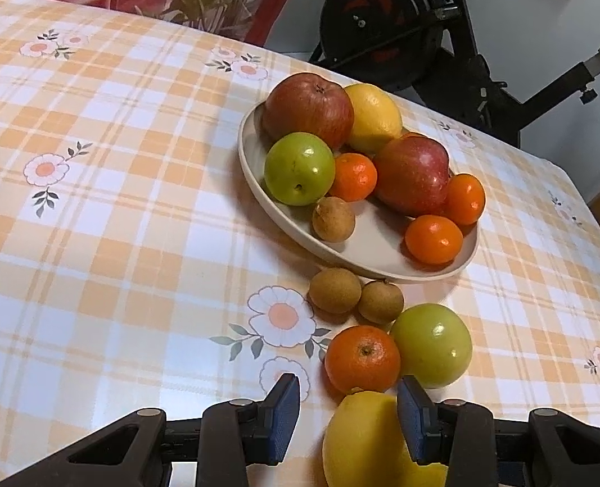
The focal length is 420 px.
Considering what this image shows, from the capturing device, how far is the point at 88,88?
29.2cm

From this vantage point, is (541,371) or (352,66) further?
(352,66)

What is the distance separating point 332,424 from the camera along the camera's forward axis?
16.0 cm

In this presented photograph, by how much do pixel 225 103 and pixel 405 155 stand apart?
0.159 m

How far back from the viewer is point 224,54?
40.0 centimetres

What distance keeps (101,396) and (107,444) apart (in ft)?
0.328

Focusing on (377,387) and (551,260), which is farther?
(551,260)

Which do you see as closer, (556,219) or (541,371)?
(541,371)

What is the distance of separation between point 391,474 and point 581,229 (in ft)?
1.624

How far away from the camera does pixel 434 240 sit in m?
0.274

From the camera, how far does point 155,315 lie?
20.0cm

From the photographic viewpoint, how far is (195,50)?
0.386 m

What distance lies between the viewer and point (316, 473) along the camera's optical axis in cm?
17.6

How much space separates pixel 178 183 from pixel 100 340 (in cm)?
11.7

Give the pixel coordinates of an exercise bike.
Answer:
(468, 34)

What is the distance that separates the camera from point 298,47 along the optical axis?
156.7 cm

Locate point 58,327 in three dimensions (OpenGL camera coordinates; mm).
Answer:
(-118, -37, -176)

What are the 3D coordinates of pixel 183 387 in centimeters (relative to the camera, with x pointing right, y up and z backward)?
(-5.6, -6.5, -18.3)
